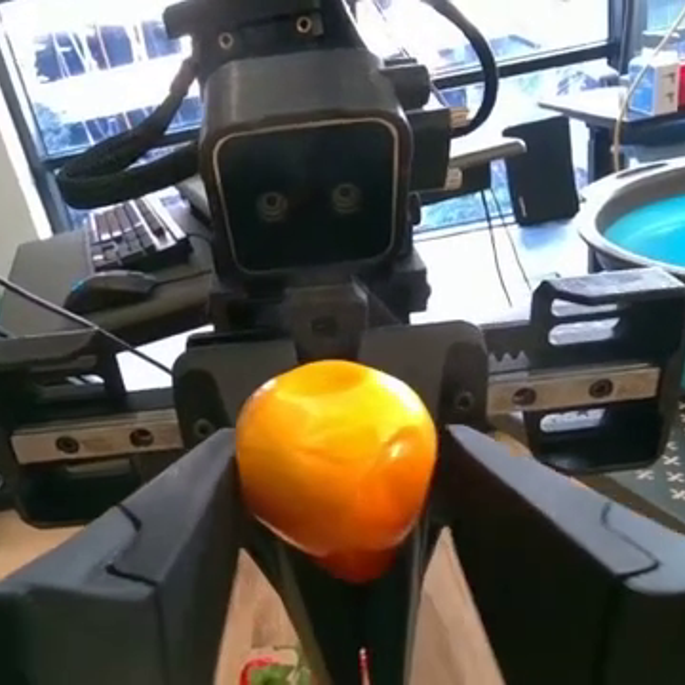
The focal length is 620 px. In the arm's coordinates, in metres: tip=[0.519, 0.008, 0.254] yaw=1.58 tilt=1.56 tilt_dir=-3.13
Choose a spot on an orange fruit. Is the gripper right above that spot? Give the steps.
Orange fruit: at (333, 427)
Going straight down, the gripper lands at: (353, 445)
Offset right in the picture ≈ -0.002 m
Offset up in the picture ≈ -0.016 m (measured parallel to the ground, though from here the point appears above the landing spot)
Picture right, in the arm's axes = (cos(yaw), sin(yaw)) = (cos(1.58), sin(1.58)) = (-0.009, 1.000)
Picture up, in the arm's axes = (-sin(yaw), cos(yaw)) = (-1.000, -0.009)
Move = offset right · picture right + offset up · picture up = -0.002 · (-0.009, 1.000) + (-0.016) · (-1.000, -0.009) = (0.016, -0.002) m
Target = tip + move = (0.519, 0.008) + (0.016, -0.002) = (0.535, 0.006) m
Distance to move = √(0.016² + (-0.002)²) = 0.016 m
Lined up (within 0.02 m)? 0.016 < 0.02, so yes
